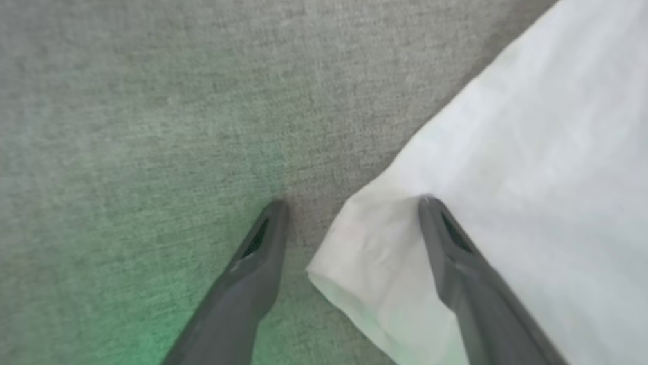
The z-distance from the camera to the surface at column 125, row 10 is 0.095 metres.
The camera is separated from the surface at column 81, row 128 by 0.098 metres.
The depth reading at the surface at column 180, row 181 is 0.100 metres.
